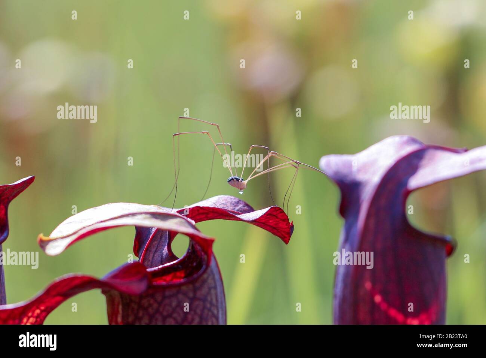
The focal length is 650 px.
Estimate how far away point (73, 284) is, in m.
0.156
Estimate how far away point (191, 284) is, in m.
0.174
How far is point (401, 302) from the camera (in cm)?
16.9
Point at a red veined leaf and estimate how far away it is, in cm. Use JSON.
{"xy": [165, 270], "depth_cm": 18.5}
